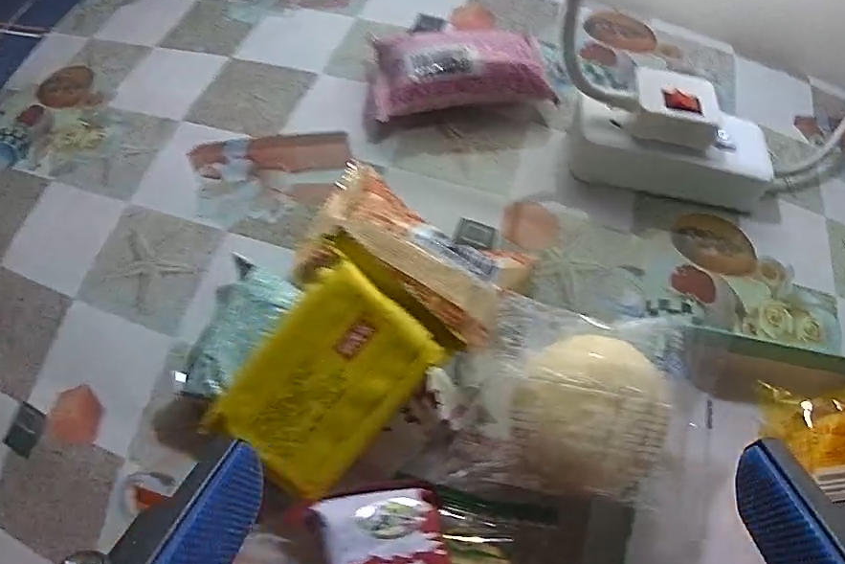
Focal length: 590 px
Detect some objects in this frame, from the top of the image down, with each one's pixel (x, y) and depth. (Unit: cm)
- pink snack package: [411, 74]; 29.9 cm
- white power strip: [736, 170]; 30.2 cm
- orange snack wrapper: [458, 287]; 23.8 cm
- green snack package: [247, 310]; 22.8 cm
- yellow snack package: [345, 357]; 19.3 cm

